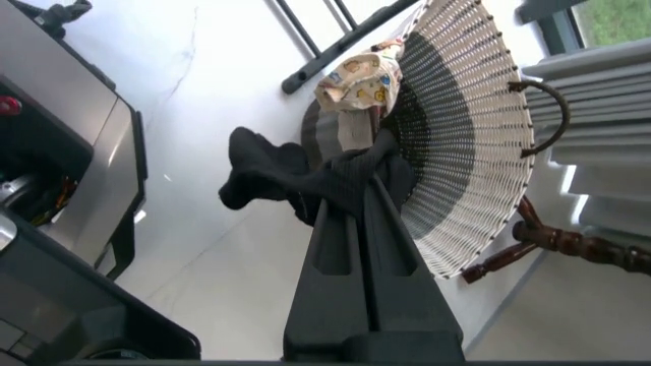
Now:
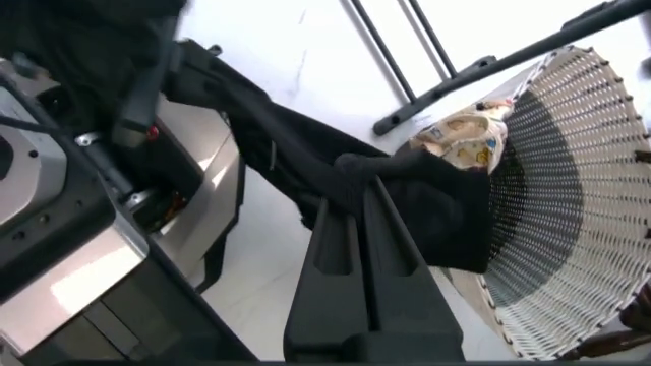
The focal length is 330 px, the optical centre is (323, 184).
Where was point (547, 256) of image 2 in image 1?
[451, 188]
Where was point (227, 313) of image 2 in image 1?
[153, 299]
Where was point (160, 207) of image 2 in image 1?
[47, 196]
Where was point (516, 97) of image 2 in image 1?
[405, 36]
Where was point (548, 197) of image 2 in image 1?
[447, 136]
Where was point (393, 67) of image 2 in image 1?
[293, 22]
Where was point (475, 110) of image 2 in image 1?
[370, 51]
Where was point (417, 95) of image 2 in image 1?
[321, 49]
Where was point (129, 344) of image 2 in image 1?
[13, 339]
